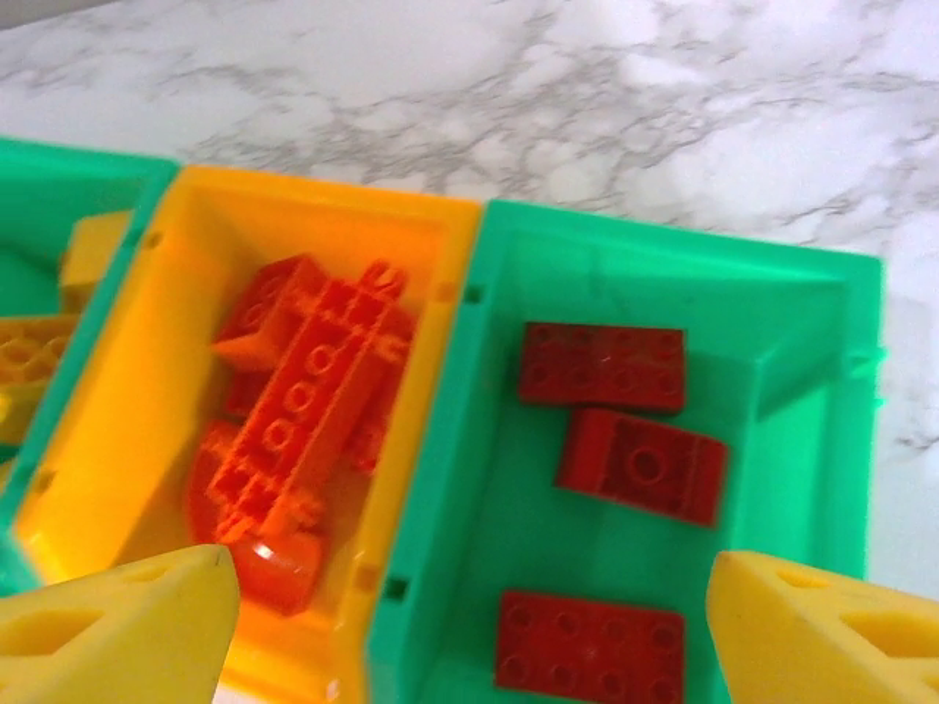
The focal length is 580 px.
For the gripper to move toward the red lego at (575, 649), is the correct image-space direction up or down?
Down
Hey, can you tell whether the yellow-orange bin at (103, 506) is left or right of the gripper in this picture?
Left
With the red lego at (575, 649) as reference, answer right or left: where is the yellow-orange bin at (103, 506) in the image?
Left
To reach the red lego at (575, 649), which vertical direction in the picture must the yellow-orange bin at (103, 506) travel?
Down
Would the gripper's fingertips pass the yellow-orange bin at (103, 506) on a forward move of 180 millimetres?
Yes
